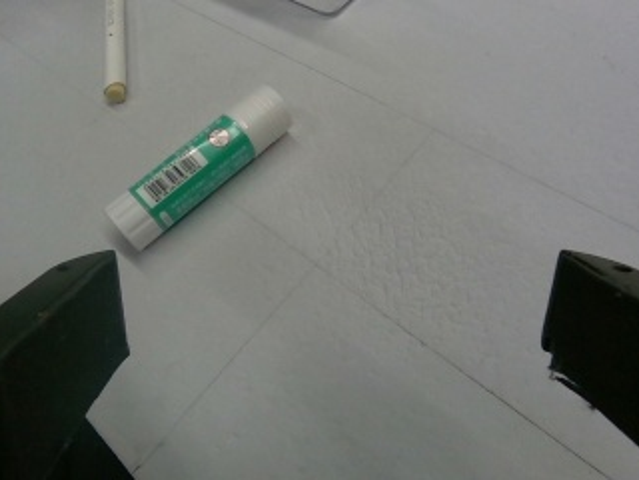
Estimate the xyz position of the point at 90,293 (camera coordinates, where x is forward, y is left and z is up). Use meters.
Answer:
(0.075, 0.041, -0.010)

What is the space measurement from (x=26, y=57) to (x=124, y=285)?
0.20m

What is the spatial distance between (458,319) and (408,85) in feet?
0.42

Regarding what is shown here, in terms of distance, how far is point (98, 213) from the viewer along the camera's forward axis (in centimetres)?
21.6

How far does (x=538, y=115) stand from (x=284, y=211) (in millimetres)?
134

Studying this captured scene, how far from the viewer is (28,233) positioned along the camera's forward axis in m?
0.21

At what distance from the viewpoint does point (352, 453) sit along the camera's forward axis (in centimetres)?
15.9

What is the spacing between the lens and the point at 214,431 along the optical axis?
166mm

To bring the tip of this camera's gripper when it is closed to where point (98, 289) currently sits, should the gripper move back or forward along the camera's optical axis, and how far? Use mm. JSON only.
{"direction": "back", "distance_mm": 34}

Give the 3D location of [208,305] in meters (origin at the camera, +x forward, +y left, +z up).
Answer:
(0.189, 0.049, -0.029)

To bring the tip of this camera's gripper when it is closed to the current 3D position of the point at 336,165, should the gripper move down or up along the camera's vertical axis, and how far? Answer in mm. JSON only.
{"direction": "up", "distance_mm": 43}

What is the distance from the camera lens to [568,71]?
0.759 feet

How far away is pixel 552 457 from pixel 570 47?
0.669ft

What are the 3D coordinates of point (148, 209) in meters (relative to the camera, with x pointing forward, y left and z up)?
(0.185, 0.075, 0.014)

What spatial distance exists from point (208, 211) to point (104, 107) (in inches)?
4.18

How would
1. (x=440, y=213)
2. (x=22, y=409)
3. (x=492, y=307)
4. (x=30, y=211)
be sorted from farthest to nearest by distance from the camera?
1. (x=30, y=211)
2. (x=440, y=213)
3. (x=492, y=307)
4. (x=22, y=409)

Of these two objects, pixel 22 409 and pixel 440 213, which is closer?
pixel 22 409

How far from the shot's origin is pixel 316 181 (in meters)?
0.21

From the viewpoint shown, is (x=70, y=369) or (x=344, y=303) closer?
(x=70, y=369)

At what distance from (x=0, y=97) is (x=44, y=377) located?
282 mm

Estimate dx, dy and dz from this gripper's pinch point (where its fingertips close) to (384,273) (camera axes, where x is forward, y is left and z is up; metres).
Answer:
(0.076, -0.026, -0.008)

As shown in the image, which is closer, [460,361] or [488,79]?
[460,361]

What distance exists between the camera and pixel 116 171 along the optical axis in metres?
0.23

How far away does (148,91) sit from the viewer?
25.2cm

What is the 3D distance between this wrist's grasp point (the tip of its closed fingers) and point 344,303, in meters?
0.07

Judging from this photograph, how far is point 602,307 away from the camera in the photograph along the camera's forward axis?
0.263ft

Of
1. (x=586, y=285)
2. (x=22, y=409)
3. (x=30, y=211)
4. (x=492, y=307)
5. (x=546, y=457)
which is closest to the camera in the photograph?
(x=22, y=409)
